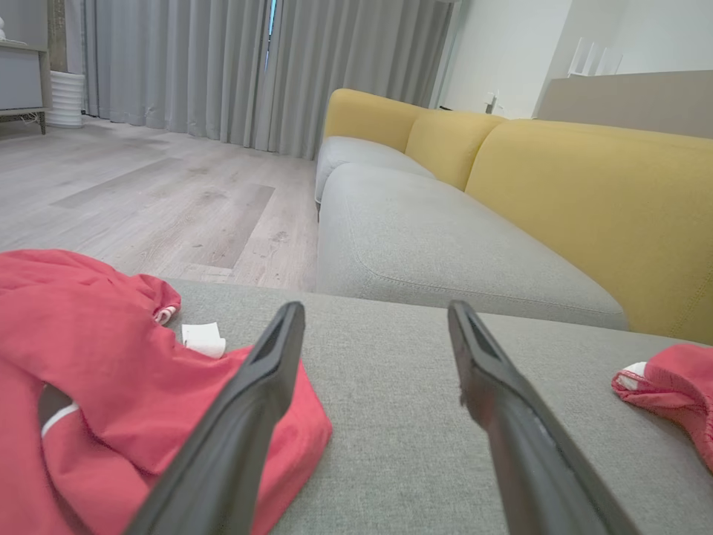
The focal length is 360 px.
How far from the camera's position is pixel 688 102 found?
974 millimetres

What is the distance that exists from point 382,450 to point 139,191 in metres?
1.84

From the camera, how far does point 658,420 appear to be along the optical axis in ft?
0.90

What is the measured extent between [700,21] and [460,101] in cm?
153.1

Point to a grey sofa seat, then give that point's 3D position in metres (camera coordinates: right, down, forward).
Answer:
(433, 253), at (0.136, -0.025, 0.637)

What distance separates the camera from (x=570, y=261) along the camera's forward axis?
0.88 metres

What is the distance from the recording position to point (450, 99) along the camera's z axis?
9.347 feet

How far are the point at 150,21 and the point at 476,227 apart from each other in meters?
3.41

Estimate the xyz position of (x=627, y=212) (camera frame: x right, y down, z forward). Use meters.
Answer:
(0.588, -0.120, 0.756)

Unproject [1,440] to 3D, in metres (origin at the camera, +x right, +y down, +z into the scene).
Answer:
(-0.132, 0.064, 0.131)

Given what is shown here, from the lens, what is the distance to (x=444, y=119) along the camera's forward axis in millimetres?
2023

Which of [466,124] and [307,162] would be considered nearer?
[466,124]

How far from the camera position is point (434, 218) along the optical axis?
813mm

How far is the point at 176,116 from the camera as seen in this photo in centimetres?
325.3

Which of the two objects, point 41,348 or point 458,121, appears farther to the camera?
point 458,121

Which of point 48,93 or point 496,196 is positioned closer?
point 496,196

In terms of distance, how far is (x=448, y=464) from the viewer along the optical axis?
201mm

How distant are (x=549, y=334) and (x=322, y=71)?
11.123 feet
